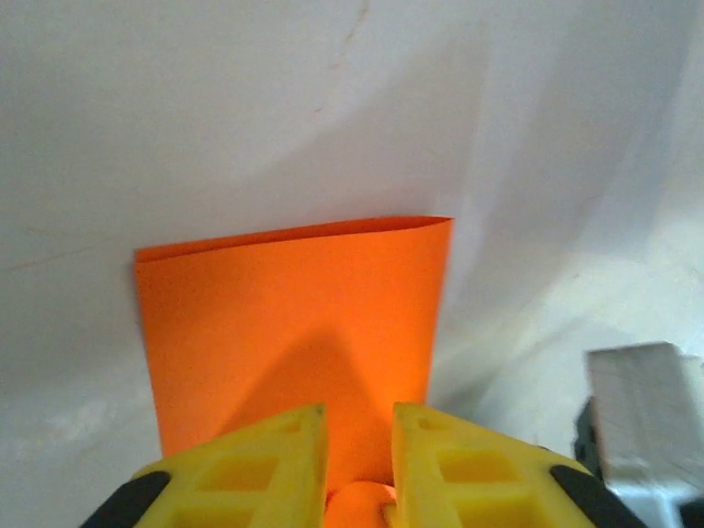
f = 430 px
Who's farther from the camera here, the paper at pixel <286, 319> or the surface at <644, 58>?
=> It's the surface at <644, 58>.
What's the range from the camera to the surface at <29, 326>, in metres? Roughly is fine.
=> It's 0.09 m away.
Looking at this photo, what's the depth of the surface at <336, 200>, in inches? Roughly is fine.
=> It's about 5 in away.
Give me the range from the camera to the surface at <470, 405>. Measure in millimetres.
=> Close to 210 mm.
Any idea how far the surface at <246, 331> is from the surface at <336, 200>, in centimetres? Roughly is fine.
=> It comes to 5 cm.
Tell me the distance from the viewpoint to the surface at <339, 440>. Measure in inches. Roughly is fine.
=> Roughly 6 in from the viewpoint.
